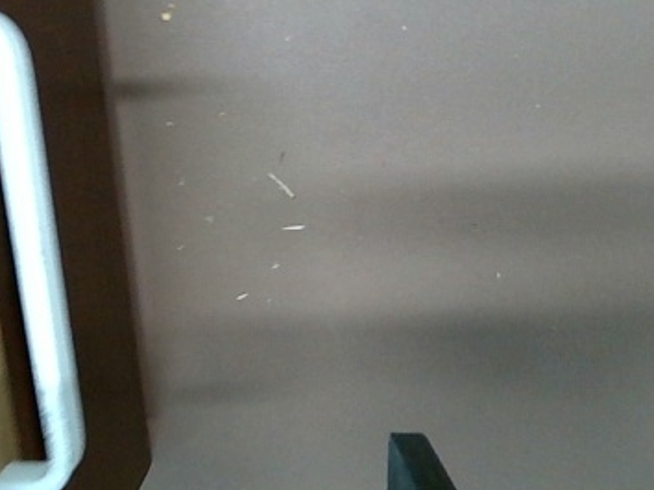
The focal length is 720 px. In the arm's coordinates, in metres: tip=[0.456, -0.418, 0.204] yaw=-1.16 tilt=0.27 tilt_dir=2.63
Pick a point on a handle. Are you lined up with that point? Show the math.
Handle: pixel (23, 230)
Spot straight below the gripper: (290, 202)
Error right in the picture ≈ -0.061 m
Error up in the picture ≈ 0.034 m (as if seen from straight overhead; perspective puts the point's pixel below the landing spot)
Picture right, in the arm's axes = (cos(yaw), sin(yaw)) = (cos(-1.16), sin(-1.16)) = (0.399, -0.917)
Picture up, in the arm's axes = (-sin(yaw), cos(yaw)) = (0.917, 0.399)
Move = error right × picture right + error up × picture up = -0.061 × (0.399, -0.917) + 0.034 × (0.917, 0.399) = (0.007, 0.070) m
Goal = tip + move = (0.456, -0.418) + (0.007, 0.070) = (0.463, -0.348) m
Length of the move = √(0.007² + 0.070²) = 0.070 m
Lined up (within 0.02 m)? 0.070 ≥ 0.02, so no
